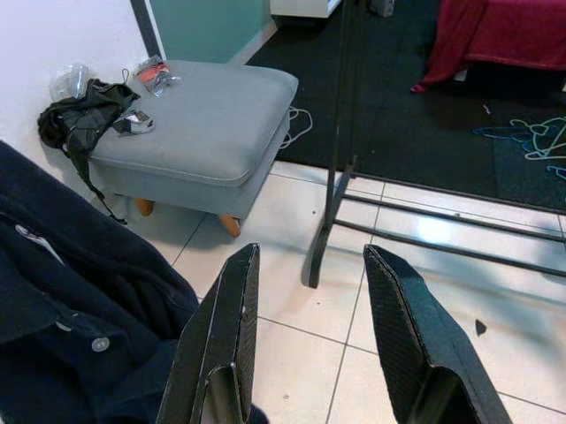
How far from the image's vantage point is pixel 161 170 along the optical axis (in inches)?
35.65

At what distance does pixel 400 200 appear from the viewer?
1255mm

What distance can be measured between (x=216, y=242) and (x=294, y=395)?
51.9cm

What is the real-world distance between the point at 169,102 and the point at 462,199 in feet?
3.362

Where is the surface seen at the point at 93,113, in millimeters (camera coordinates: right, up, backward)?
(-507, 251, -967)

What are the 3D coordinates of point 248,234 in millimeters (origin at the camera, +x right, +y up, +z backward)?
(-106, -93, -1182)

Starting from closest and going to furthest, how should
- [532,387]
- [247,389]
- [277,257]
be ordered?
[247,389] < [532,387] < [277,257]

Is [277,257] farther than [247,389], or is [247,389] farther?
[277,257]

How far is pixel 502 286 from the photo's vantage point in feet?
3.292

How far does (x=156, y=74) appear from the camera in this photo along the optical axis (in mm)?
1152

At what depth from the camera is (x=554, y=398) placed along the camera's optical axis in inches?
31.88

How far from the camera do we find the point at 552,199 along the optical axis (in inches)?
48.23

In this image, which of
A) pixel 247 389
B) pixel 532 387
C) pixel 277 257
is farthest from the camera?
pixel 277 257

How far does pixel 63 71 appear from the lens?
1.029m

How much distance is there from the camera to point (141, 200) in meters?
1.202

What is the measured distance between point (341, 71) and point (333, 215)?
45.1cm

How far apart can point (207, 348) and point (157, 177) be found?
0.942 meters

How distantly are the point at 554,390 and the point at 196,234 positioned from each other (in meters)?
1.036

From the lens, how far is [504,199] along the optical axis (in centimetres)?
123.6

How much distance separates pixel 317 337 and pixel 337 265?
23.4cm

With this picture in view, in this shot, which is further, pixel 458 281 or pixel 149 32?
pixel 149 32

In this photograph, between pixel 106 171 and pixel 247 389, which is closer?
pixel 247 389

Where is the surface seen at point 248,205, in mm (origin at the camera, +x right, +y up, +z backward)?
(-94, 3, -1049)
